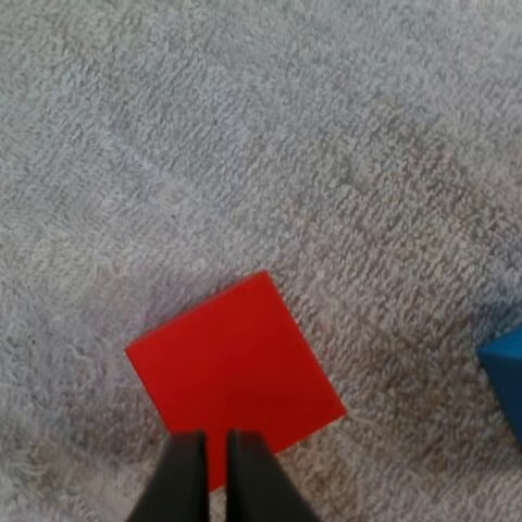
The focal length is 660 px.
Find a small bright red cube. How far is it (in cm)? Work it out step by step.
Pixel: (233, 363)
Edge pixels: (164, 420), (304, 341)
Apparent size = sqrt((304 - 164)^2 + (420 - 341)^2) = 161 px
Real size: about 3.9 cm
Depth = focal length * real size / apparent size = 660 * 3.9 / 161 = 16.0 cm
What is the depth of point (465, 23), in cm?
19.7
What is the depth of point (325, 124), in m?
0.195
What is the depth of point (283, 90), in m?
0.195
